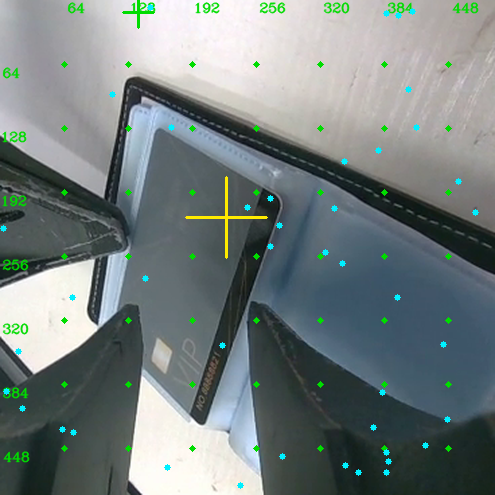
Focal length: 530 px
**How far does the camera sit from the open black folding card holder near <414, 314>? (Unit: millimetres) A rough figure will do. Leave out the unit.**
132

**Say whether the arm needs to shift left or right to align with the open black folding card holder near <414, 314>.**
right

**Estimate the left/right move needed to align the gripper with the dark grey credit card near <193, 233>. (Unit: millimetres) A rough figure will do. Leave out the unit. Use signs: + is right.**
-1

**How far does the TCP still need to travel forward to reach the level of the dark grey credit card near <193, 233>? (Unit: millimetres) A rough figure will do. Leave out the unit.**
32

